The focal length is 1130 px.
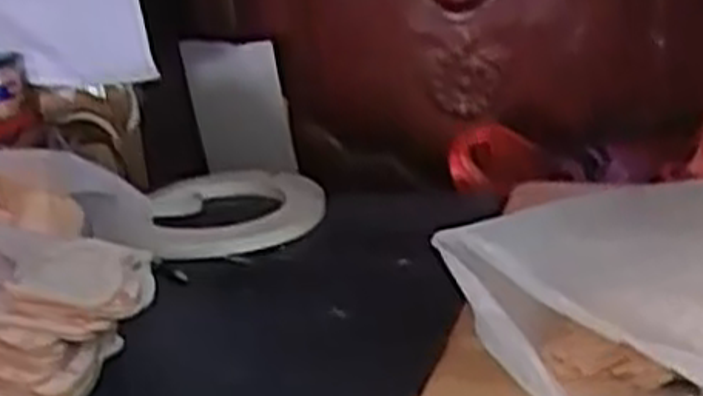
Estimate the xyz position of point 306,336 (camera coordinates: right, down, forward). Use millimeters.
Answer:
(-42, 128, 1036)

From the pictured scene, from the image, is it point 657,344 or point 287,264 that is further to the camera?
point 287,264

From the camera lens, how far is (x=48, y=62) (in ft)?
4.701

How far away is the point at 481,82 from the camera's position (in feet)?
5.084

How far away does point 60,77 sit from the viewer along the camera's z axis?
1441mm

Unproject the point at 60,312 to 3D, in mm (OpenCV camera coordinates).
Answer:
(-241, 94, 919)

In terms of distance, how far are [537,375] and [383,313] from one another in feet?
1.055

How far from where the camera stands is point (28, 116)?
146.3 cm

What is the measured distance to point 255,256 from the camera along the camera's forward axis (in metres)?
1.206

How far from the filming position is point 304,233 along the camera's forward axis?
124.8 centimetres

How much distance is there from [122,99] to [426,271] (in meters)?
0.529

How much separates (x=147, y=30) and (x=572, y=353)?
2.457 ft

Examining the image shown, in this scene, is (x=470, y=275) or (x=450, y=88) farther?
(x=450, y=88)

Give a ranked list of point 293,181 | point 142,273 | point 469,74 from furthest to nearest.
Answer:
point 469,74
point 293,181
point 142,273

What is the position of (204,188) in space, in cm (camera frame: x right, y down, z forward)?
(-18.3, -1.2, 139.4)

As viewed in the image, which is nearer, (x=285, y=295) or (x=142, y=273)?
(x=142, y=273)

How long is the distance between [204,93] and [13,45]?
25.9 cm

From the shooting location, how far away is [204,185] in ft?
4.598

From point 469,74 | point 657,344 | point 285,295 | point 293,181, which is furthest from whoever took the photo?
point 469,74

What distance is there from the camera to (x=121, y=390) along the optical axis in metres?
0.938

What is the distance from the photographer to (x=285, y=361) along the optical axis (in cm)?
98.8

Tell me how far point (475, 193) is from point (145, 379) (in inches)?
23.05

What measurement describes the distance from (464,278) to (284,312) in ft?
1.068
